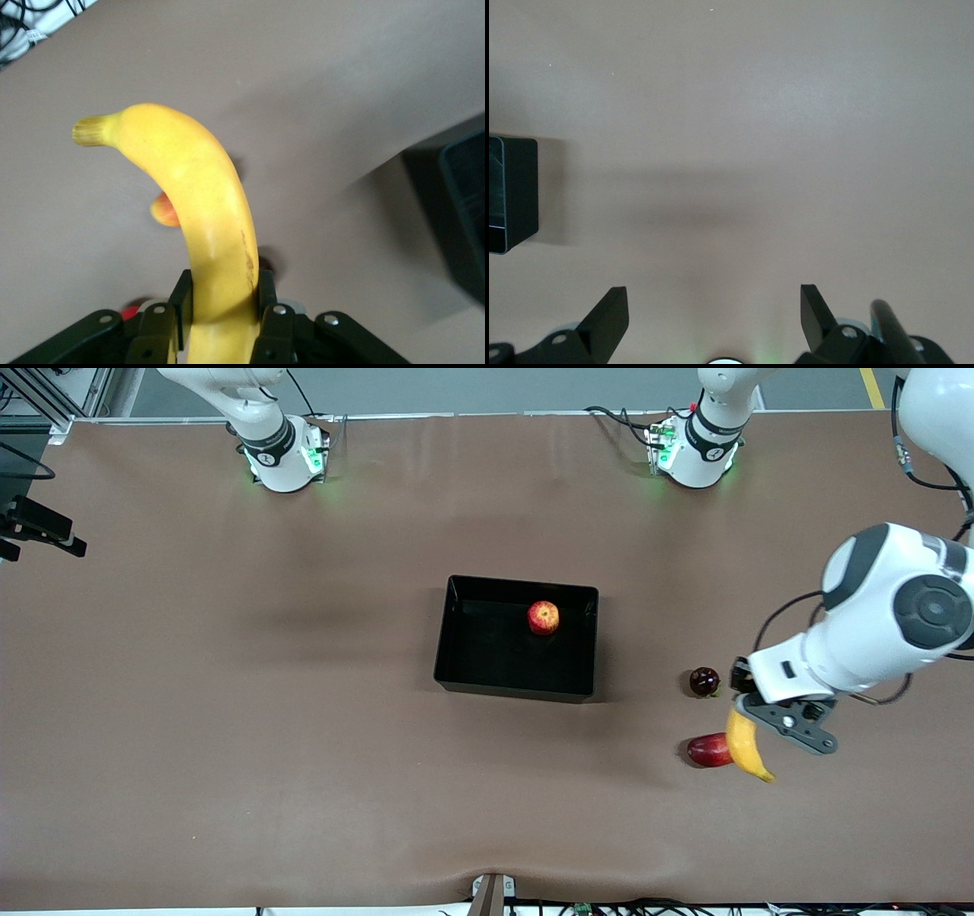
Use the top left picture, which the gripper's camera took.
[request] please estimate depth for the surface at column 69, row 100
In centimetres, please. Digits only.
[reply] 40.7
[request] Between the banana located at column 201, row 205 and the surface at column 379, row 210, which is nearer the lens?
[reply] banana located at column 201, row 205
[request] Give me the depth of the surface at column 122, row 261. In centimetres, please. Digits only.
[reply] 43.6
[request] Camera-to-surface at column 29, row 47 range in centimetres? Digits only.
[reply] 40.0
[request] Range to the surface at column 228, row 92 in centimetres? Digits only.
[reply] 40.1
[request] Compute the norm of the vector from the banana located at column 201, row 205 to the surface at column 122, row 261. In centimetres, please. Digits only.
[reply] 35.5
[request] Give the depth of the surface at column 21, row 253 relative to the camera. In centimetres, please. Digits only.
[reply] 43.8
